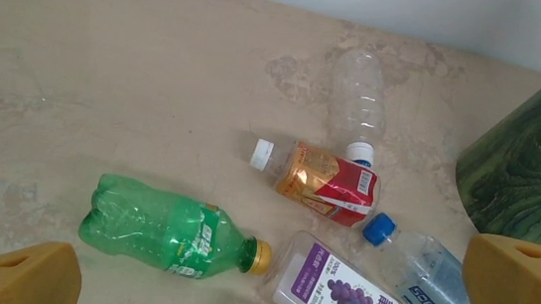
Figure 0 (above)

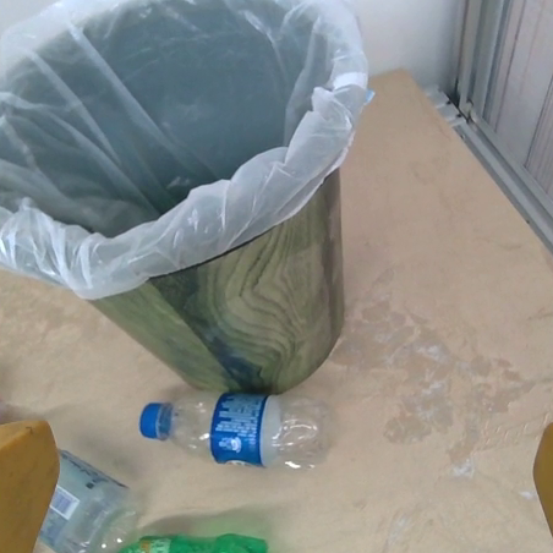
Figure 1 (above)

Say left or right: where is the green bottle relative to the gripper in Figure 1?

Left

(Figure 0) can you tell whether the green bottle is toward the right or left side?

Left

